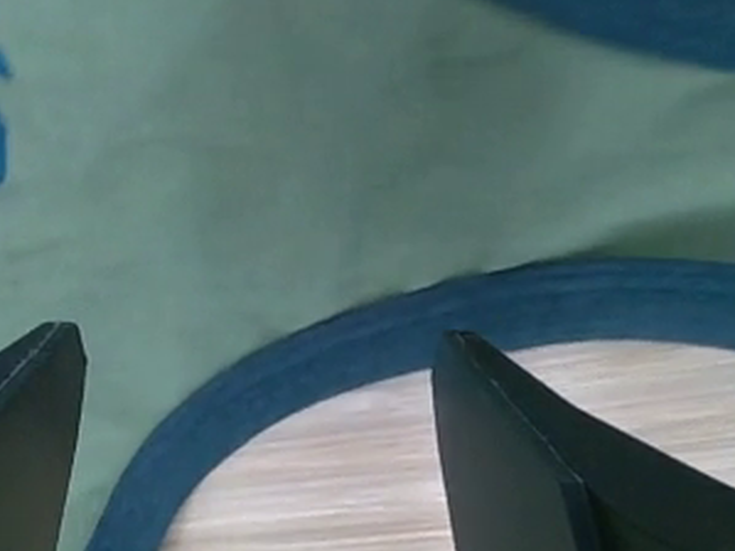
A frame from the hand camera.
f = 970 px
[request] Can you see whether the point at (143, 520) or the point at (279, 55) is farther from the camera?
[reply] The point at (143, 520), I'd say.
[request] Give me the depth of the point at (355, 45).
[reply] Roughly 187 mm.
[request] Of the point at (158, 461) and the point at (470, 207), is the latter farther from the camera? Reply YES or NO.
[reply] NO.
[request] Please estimate how far the point at (355, 45) lies from the point at (279, 55).
[reply] 16 mm or so.
[request] If I'm looking through this camera, how far away is the point at (197, 28)?
[reply] Approximately 192 mm.
[request] Camera-to-point at (455, 45) range?
[reply] 184 mm, roughly.
